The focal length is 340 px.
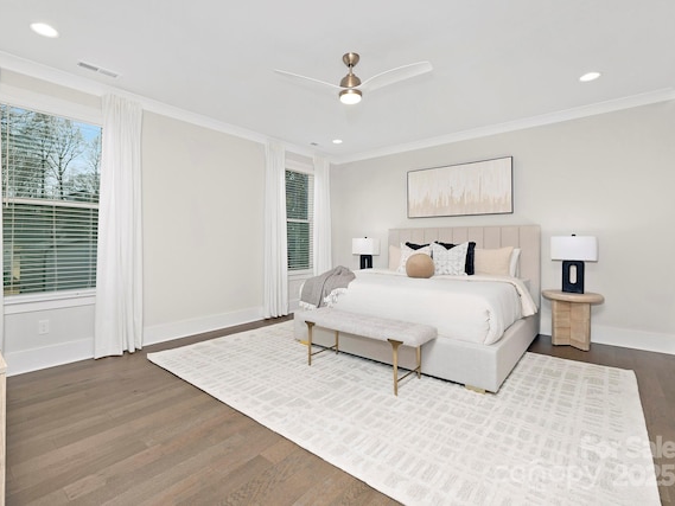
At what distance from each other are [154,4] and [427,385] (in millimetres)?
3337

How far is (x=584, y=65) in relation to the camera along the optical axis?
10.0ft

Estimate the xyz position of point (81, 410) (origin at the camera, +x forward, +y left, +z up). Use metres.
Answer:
(2.31, 1.78, -1.10)

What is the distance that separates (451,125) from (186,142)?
132 inches

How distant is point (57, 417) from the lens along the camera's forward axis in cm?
221

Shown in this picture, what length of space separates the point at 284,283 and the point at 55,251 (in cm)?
281

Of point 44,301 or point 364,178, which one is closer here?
point 44,301

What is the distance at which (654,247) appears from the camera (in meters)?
3.72

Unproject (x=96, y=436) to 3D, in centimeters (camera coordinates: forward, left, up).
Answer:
(200, 145, -110)

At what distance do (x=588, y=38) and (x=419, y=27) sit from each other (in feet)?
4.28

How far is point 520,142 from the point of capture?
14.7 feet

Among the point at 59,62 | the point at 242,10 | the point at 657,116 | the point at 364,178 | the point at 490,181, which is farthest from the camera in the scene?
the point at 364,178

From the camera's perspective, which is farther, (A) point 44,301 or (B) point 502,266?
(B) point 502,266

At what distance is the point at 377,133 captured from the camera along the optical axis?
16.0 feet

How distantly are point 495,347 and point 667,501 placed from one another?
113 cm

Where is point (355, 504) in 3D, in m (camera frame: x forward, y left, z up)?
(1.53, -0.08, -1.11)

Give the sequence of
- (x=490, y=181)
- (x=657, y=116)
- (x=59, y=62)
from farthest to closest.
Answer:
(x=490, y=181), (x=657, y=116), (x=59, y=62)

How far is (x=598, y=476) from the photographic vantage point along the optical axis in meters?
1.71

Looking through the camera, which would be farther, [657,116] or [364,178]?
[364,178]

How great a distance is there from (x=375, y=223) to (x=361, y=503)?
4651 millimetres

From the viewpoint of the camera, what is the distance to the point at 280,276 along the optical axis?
5.17m

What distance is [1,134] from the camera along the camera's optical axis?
281 cm

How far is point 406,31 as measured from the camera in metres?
2.50
